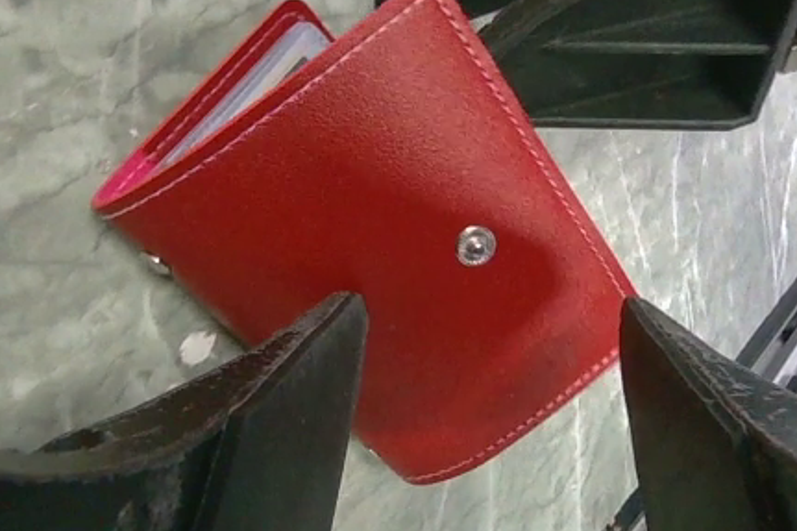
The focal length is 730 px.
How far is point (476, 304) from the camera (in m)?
0.156
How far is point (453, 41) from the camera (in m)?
0.138
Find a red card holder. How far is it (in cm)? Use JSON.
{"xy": [391, 174], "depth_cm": 14.3}
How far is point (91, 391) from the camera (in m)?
0.140
